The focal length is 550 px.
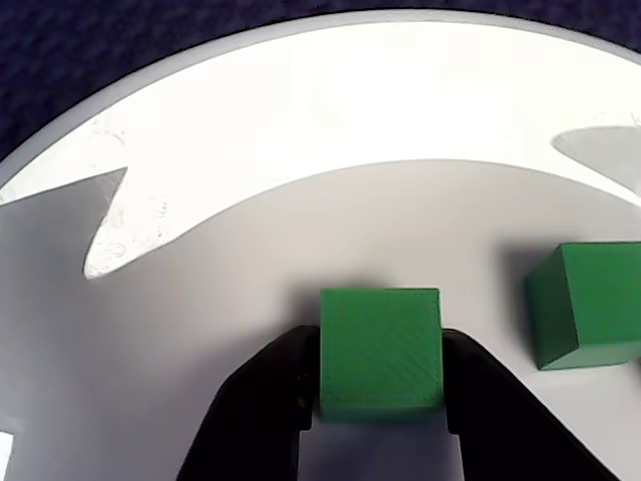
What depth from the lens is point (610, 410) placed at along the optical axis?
0.380ft

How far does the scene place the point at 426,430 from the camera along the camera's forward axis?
0.365ft

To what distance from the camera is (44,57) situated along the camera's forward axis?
5.07 inches

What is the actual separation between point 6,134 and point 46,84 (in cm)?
1.9

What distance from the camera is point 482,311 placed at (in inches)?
4.88

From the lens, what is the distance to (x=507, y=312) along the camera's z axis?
0.12 meters

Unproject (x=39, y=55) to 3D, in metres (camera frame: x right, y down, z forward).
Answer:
(-0.096, -0.054, 0.128)

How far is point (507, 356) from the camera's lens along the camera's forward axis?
0.12 m

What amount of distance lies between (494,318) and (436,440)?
32mm

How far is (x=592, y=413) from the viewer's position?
116 mm

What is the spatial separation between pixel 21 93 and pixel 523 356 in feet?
0.50

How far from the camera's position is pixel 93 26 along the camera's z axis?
134 mm

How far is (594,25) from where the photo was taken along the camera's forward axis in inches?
5.93

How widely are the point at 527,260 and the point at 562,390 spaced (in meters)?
0.03

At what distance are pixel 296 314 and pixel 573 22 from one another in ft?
0.40

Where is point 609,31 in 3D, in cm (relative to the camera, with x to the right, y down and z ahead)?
(8.1, -6.7, 15.1)

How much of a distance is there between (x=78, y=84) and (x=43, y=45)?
2.1cm

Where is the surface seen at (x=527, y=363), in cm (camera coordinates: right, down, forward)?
(3.9, 2.9, 12.0)
